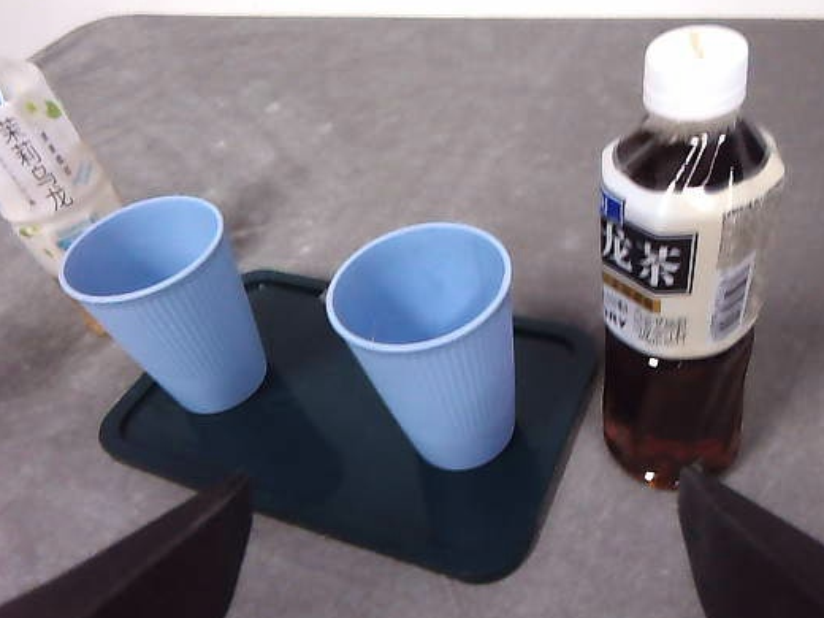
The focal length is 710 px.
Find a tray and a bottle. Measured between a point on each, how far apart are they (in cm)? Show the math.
Tray: at (333, 468), depth ≈ 37.9 cm
Bottle: at (693, 183), depth ≈ 22.3 cm
Gap across the image ≈ 18.5 cm
Depth gap = 37.9 - 22.3 = 15.6 cm
Total distance = √(gap across the image² + depth gap²) = √(18.5² + 15.6²) = 24.2 cm
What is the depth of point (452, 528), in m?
0.34
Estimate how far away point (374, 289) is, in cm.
34.6
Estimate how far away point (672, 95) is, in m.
0.21
